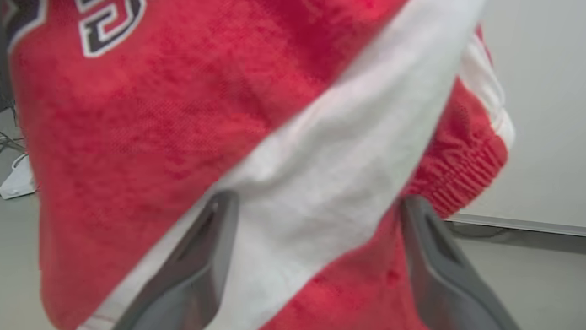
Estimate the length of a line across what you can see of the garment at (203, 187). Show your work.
Physical size ≈ 12.4 cm
Endpoints: (39, 187), (484, 187)
Apparent size = 484 - 39 = 445 px
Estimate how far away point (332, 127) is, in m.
0.088
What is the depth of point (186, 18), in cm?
8.1
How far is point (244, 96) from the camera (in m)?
0.086
